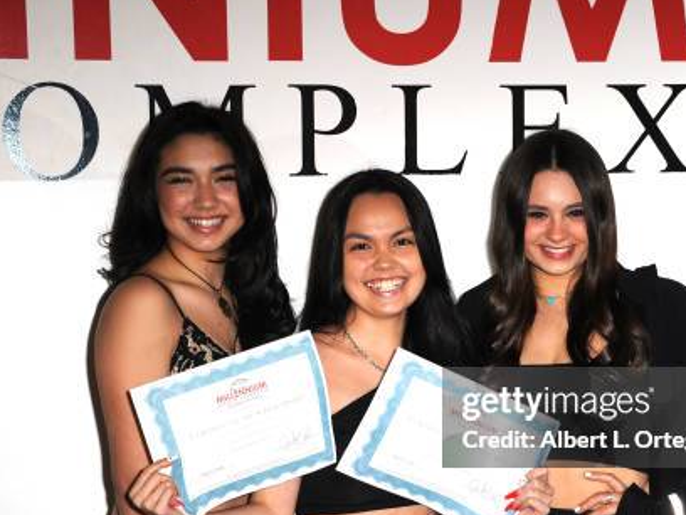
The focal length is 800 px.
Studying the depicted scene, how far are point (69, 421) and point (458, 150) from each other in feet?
5.01

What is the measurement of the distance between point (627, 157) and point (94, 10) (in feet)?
5.71

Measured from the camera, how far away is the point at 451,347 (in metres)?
1.96

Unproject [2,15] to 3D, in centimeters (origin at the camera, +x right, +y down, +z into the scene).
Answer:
(-104, -74, 250)

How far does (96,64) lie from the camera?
2.52 meters

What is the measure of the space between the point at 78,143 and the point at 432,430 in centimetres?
148

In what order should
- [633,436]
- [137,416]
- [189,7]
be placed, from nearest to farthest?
1. [137,416]
2. [633,436]
3. [189,7]

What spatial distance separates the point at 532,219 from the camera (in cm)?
204

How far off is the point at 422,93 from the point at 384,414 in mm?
1196

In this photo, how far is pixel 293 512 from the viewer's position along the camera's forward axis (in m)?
1.79

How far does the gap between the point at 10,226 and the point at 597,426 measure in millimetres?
1844

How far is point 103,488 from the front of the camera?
2.60 metres

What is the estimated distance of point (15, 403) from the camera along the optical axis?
8.40ft

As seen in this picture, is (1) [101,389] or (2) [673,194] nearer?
(1) [101,389]

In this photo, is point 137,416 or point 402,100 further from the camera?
point 402,100

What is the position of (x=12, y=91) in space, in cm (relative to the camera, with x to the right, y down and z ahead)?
(-102, -51, 252)

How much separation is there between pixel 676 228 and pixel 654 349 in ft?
2.43

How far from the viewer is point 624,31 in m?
2.58

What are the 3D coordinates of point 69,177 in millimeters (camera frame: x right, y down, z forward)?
(-857, -250, 2537)

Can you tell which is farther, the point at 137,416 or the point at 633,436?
the point at 633,436

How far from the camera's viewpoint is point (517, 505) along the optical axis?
1.76m

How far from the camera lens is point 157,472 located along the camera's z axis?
1635 millimetres

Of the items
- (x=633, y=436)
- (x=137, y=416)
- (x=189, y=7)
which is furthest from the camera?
(x=189, y=7)
